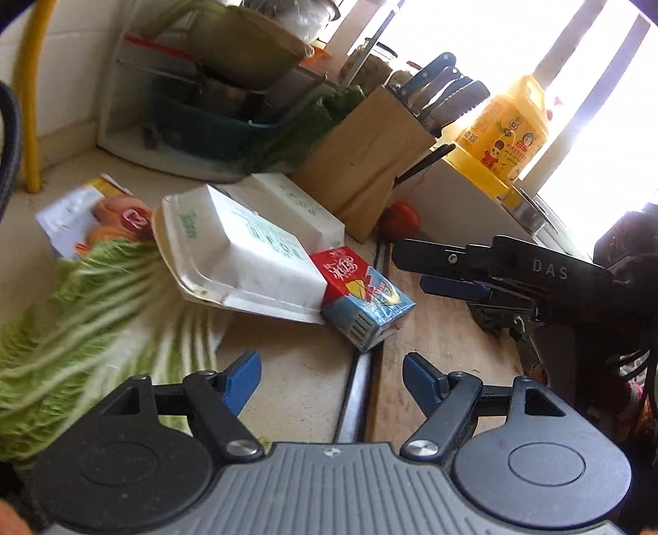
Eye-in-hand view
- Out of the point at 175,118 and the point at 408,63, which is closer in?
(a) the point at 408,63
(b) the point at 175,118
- (b)
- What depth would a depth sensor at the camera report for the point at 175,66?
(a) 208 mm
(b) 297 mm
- (b)
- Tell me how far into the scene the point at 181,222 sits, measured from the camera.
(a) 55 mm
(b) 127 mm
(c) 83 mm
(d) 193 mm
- (d)
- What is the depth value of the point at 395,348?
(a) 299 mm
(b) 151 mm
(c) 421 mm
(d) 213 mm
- (a)
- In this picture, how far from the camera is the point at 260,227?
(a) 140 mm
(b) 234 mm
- (b)
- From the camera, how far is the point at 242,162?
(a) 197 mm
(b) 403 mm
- (b)
